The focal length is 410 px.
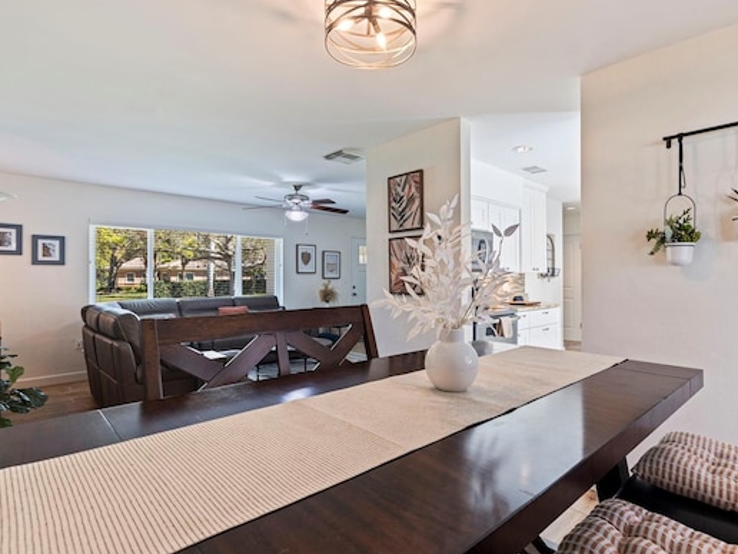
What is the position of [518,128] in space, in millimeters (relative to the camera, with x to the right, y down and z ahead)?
(1212, -1198, 3220)

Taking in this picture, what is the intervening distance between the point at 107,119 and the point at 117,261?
3025mm

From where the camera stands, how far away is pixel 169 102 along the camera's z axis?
2.80 meters

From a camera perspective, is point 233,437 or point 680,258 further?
point 680,258

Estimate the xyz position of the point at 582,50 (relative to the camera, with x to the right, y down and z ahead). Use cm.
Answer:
(111, -117, 206)

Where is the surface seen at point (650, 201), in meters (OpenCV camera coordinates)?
(1.50, -0.40, 2.08)

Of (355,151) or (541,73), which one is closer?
(541,73)

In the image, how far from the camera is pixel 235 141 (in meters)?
3.61

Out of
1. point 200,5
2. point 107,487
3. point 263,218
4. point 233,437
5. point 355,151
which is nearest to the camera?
point 107,487

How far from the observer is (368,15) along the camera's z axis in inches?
61.6

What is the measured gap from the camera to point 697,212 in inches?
75.6

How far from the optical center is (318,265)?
7.67m

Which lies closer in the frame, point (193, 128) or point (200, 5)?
point (200, 5)

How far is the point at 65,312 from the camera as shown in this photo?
515cm

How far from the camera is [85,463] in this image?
80cm

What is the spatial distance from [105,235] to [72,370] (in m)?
1.72

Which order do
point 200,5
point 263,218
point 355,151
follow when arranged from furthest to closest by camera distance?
point 263,218
point 355,151
point 200,5

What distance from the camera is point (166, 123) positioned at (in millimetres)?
3206

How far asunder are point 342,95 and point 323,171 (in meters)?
1.98

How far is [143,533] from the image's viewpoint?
0.58 m

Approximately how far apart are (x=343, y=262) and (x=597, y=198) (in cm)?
604

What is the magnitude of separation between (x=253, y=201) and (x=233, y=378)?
17.5ft

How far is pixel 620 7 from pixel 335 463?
6.98ft
